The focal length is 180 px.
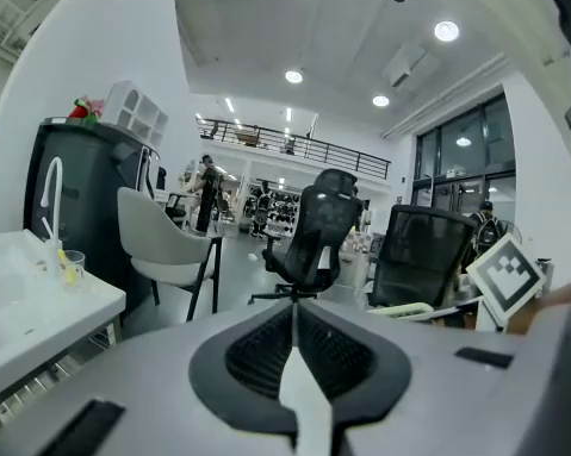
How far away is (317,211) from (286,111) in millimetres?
6515

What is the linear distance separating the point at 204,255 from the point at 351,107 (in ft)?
23.548

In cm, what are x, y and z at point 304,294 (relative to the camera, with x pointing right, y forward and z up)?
(16.7, 156.9, -60.1)

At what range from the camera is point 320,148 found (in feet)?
19.991

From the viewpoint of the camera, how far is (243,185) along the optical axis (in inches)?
228.68

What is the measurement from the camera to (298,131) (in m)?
6.570

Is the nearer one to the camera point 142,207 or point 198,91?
point 142,207

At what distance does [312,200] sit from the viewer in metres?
1.096

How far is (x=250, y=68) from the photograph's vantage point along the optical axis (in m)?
4.766

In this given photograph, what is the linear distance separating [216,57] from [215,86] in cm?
103.3

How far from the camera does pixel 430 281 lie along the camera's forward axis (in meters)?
0.861

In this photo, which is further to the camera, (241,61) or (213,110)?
(213,110)

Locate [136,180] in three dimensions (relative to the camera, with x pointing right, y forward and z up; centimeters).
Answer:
(-84.2, 82.9, 24.9)

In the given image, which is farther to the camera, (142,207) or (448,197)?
(448,197)

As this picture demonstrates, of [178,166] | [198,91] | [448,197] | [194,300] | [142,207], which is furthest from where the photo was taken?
[198,91]

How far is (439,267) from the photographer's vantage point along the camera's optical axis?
83.1 cm

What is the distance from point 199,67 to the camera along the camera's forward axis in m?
4.679

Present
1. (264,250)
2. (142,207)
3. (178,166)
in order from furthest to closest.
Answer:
(178,166)
(264,250)
(142,207)

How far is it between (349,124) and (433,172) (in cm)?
349.4

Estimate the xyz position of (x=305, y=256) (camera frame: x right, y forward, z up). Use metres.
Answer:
(0.139, 1.234, -0.200)

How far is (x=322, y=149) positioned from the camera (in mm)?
6100

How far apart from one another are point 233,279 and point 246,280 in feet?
0.480

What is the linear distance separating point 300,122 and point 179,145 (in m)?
5.025
